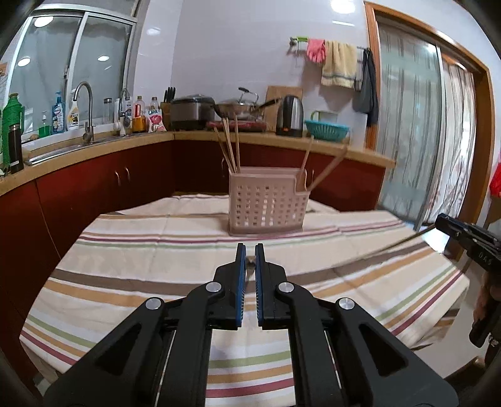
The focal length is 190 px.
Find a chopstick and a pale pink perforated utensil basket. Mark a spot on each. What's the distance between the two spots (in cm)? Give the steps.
Chopstick: pixel (313, 185), depth ≈ 42.8 cm
Pale pink perforated utensil basket: pixel (265, 201), depth ≈ 41.5 cm
Gap across the image ≈ 12.0 cm
Depth gap = 42.8 − 41.5 = 1.3 cm
Straight-line distance = √(gap across the image² + depth gap²) = √(12.0² + 1.3²) = 12.1 cm
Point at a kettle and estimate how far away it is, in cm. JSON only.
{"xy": [289, 116], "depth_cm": 90.1}
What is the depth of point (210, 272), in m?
0.33
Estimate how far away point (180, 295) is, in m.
0.27
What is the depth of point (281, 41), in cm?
106.6
